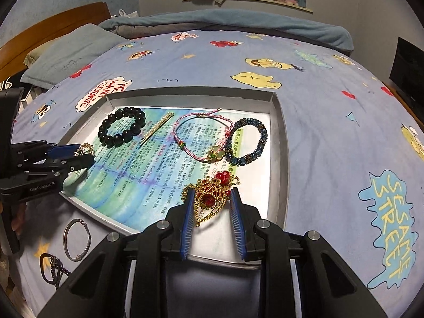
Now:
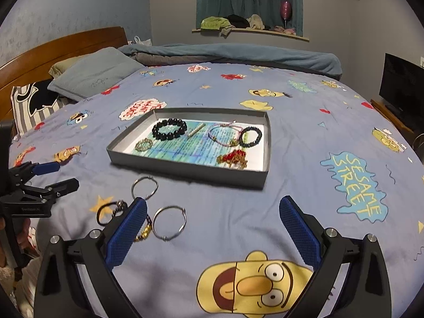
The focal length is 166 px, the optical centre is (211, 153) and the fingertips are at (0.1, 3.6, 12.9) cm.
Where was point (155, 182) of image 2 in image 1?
[88, 231]
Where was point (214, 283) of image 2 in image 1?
out of view
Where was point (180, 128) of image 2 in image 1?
[132, 125]
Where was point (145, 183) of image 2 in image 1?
[77, 231]
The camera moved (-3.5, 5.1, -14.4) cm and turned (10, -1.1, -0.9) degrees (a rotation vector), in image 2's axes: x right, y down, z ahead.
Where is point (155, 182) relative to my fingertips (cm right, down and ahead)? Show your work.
In image 1: (88, 231)
Lens distortion: too large to triangulate
Estimated depth ≈ 24.8 cm
Right of the camera ≈ -8.7 cm
Down from the camera ≈ 4.6 cm
Offset = (right, down, depth) - fingertips = (-8.7, 4.6, 24.8) - (0.1, 3.6, 12.9) = (-8.8, 1.0, 11.9) cm
Is that point where the fingertips would close? no
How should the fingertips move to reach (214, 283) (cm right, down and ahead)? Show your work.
In image 1: out of view, so can't triangulate
Estimated depth ≈ 12.9 cm
Right of the camera ≈ 0.3 cm
Down from the camera ≈ 13.3 cm
Offset = (right, down, depth) - fingertips = (0.3, 13.3, 12.9) - (0.1, 3.6, 12.9) = (0.2, 9.7, 0.0) cm
Is that point where the fingertips would close? no
